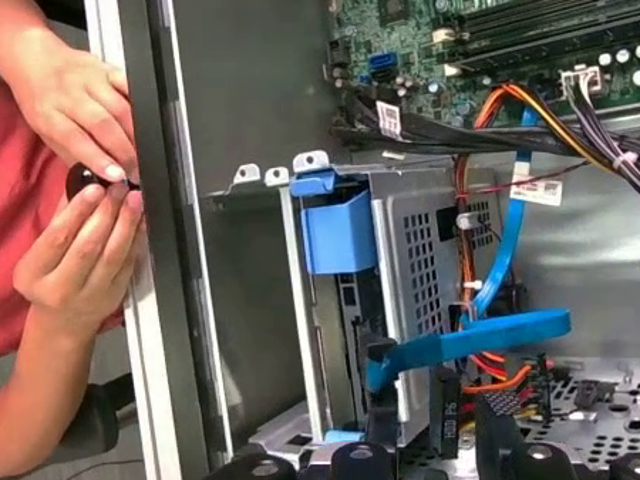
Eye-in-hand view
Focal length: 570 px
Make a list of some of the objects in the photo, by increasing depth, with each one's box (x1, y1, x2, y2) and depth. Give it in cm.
1. blue plastic latch: [367, 309, 570, 393], 17.6 cm
2. blue plastic latch: [289, 169, 338, 198], 21.5 cm
3. blue plastic latch: [302, 189, 378, 275], 21.9 cm
4. metal drive bracket: [293, 150, 331, 174], 22.3 cm
5. blue plastic latch: [324, 429, 364, 443], 22.4 cm
6. metal drive bracket: [265, 167, 290, 188], 23.1 cm
7. metal hard drive cage: [265, 151, 502, 446], 24.6 cm

